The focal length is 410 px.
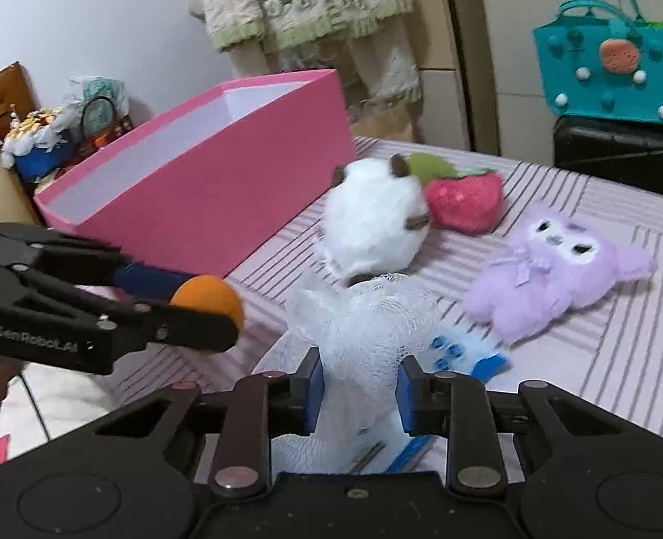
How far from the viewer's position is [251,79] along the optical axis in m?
0.440

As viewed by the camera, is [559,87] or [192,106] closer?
[192,106]

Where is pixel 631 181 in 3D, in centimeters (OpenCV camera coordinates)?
(57.8, -17.1, 62.7)

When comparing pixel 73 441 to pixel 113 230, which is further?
pixel 113 230

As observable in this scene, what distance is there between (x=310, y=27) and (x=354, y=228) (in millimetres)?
824

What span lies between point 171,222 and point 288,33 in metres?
0.782

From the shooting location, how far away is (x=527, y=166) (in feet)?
1.130

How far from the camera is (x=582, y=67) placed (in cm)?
60.4

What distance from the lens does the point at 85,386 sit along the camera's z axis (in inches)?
10.12

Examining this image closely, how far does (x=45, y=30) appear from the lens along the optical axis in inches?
36.25

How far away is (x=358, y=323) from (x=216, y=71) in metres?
1.530

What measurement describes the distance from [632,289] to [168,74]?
1505mm

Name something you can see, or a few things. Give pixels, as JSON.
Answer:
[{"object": "white mesh bath pouf", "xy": [363, 325]}]

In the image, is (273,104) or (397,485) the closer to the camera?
(397,485)

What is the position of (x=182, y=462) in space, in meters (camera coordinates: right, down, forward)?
(-0.031, 0.040, 0.075)

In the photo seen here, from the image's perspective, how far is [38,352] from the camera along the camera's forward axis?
11.3 cm

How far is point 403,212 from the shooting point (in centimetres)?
24.6

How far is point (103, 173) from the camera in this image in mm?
393
